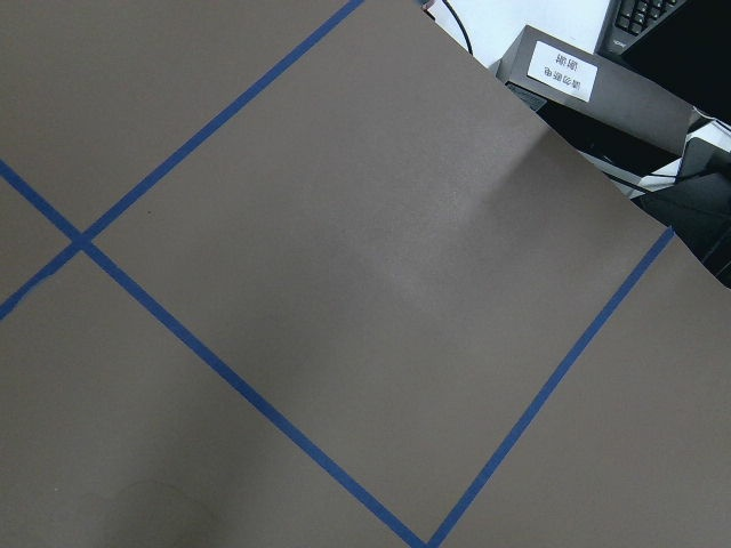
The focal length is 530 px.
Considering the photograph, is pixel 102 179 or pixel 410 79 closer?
pixel 102 179

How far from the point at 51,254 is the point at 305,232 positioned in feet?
0.706

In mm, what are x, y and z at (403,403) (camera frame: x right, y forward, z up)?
(34, 473, -118)

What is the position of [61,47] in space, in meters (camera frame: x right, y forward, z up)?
(-0.278, 0.479, 0.206)

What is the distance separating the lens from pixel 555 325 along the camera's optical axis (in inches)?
20.13

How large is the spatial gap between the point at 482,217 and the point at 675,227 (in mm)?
273

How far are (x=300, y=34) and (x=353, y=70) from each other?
0.062m

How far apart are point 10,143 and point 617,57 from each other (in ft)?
2.317

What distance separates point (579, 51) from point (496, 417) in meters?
0.433

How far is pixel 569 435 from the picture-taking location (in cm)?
49.4

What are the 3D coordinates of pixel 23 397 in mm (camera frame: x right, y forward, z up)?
(-275, 422, -101)

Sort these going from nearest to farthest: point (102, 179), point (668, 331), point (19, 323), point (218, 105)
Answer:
point (19, 323)
point (102, 179)
point (218, 105)
point (668, 331)

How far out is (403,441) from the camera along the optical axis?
46.7 cm

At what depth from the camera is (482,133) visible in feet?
1.759

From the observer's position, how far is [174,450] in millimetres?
434

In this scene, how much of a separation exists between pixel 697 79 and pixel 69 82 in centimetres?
60.9

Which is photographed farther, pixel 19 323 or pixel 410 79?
pixel 410 79

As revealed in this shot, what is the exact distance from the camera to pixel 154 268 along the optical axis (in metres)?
0.458

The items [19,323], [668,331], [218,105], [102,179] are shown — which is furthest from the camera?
[668,331]

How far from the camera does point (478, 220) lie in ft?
1.699

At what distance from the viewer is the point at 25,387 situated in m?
0.424

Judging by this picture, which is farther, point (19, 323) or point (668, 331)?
point (668, 331)

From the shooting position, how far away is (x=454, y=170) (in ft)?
1.717
